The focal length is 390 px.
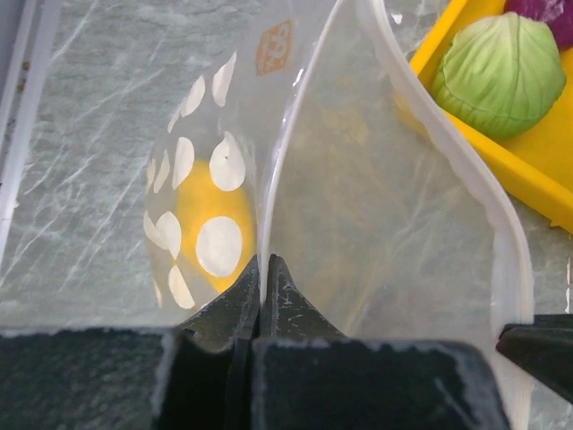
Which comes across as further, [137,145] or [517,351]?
[137,145]

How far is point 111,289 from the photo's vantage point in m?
0.331

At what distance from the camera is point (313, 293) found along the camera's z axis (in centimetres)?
32.8

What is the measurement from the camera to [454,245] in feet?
1.142

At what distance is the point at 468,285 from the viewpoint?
1.120 feet

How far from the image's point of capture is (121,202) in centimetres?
34.2

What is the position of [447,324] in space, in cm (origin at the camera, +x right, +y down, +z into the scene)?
(14.0, 9.5, 33.3)

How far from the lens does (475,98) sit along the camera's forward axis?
29.8cm

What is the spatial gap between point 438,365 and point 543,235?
0.392 meters

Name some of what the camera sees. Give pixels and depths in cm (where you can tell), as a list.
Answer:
- green cabbage (502, 76): 28.5 cm
- white zipper (290, 125)

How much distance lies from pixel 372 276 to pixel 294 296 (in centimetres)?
25.4

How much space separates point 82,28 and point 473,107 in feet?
1.177

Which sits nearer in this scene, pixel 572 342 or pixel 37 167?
pixel 572 342

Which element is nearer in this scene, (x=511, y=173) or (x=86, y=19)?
(x=511, y=173)

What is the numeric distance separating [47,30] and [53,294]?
251 mm

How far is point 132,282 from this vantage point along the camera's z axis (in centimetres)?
33.2

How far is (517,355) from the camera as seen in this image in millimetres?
132

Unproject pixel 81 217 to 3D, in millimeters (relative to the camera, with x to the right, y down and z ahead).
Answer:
(-181, 2, 339)
